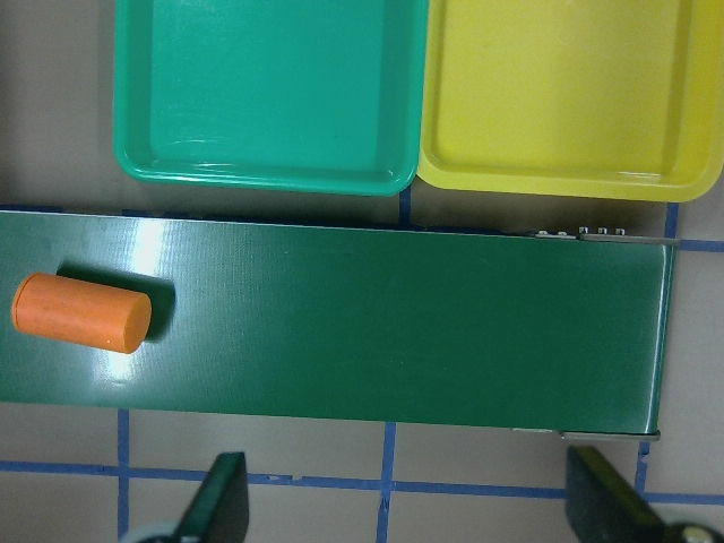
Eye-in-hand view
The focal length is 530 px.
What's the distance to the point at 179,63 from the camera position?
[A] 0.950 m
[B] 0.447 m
[B] 0.447 m
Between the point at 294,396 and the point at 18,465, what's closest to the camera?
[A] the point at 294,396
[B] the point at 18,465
[A] the point at 294,396
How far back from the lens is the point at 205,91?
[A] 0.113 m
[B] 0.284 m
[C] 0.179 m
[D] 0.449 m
[D] 0.449 m
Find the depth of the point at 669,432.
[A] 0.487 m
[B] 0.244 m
[A] 0.487 m
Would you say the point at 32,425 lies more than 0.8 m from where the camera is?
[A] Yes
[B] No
[B] No
